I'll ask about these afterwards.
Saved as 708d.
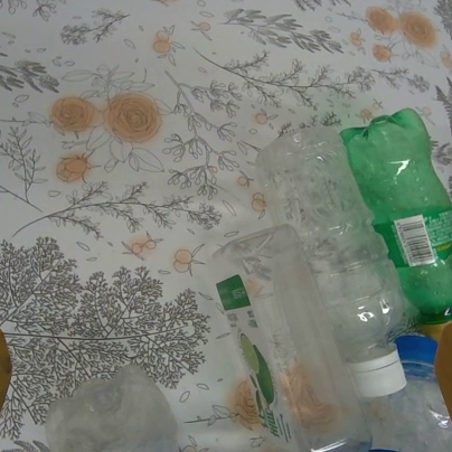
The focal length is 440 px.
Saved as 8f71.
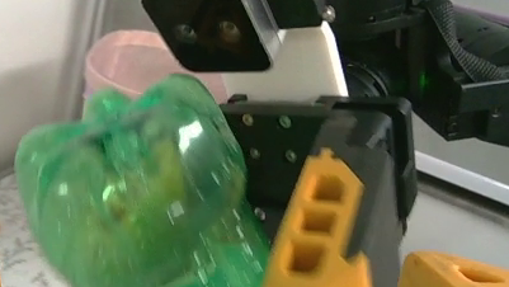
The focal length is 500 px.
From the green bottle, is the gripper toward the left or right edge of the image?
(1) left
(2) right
2
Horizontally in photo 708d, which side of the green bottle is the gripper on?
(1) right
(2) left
2
